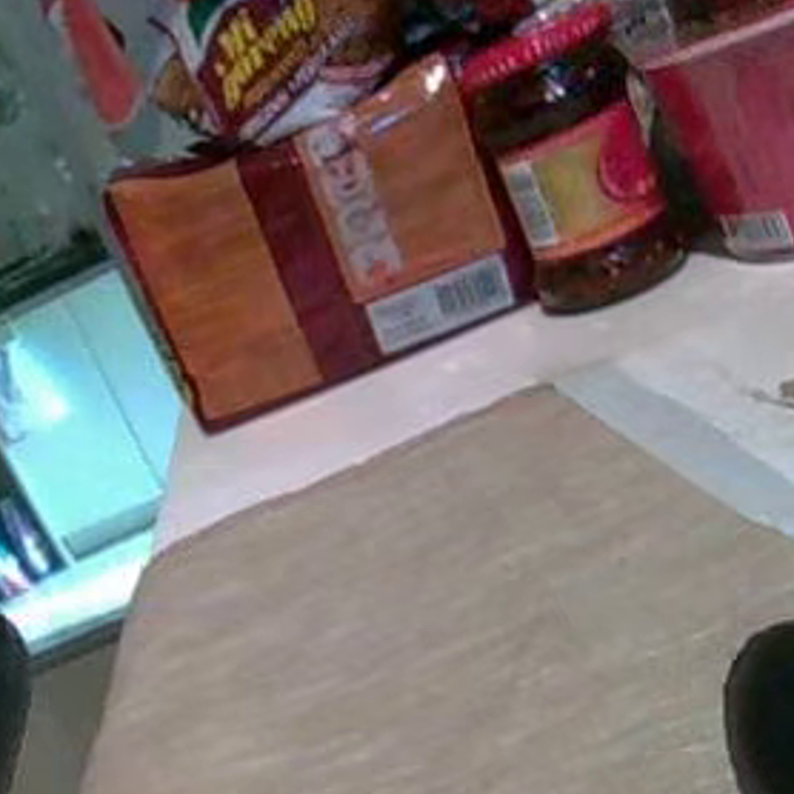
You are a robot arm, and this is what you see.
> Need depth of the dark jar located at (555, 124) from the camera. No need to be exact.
44 cm
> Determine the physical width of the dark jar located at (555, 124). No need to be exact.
6 cm
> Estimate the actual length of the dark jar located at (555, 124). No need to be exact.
11 cm
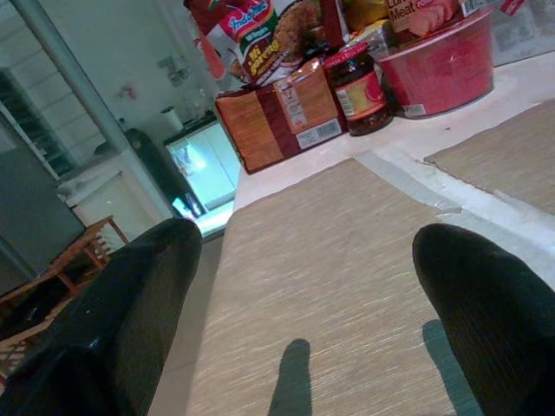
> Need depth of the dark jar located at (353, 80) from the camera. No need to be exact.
44 cm
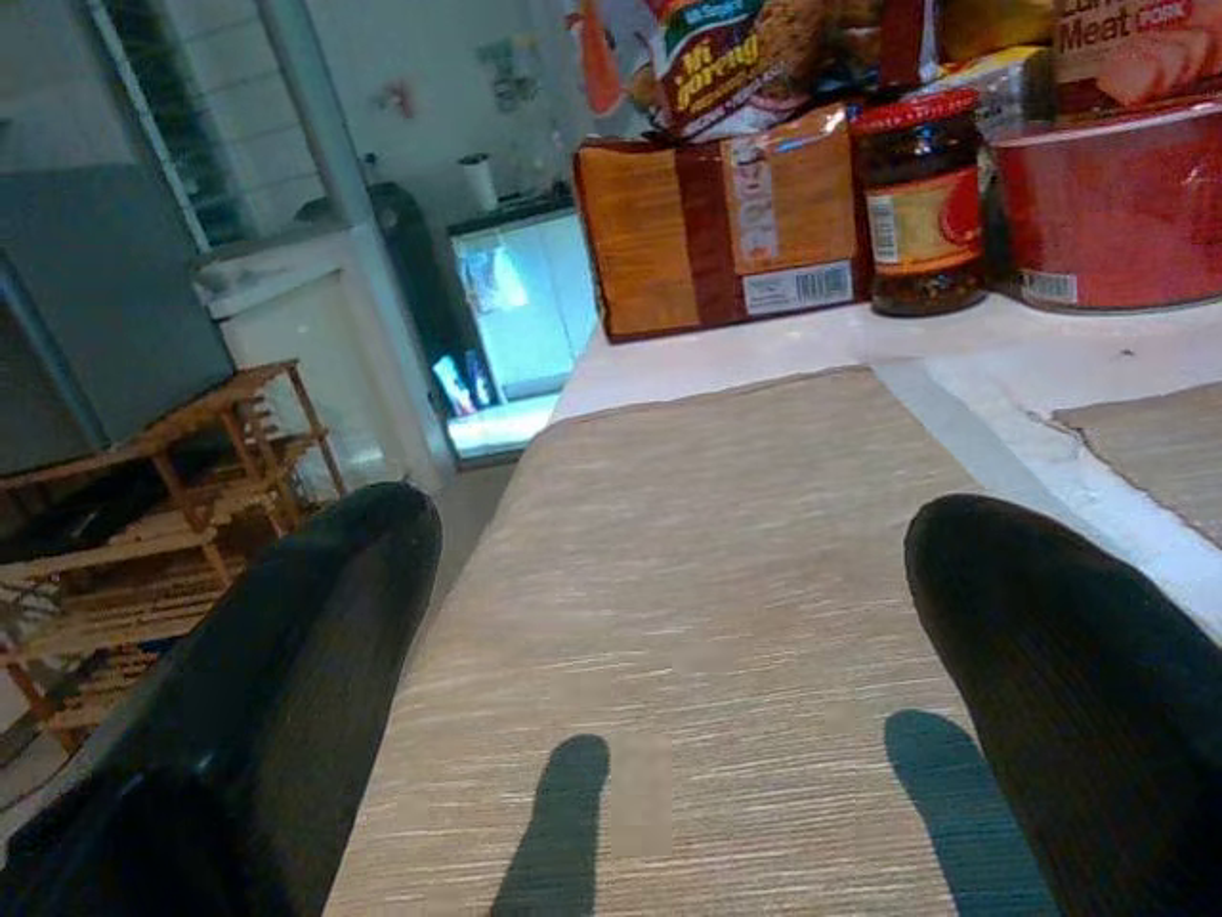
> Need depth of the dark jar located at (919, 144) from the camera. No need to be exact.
39 cm
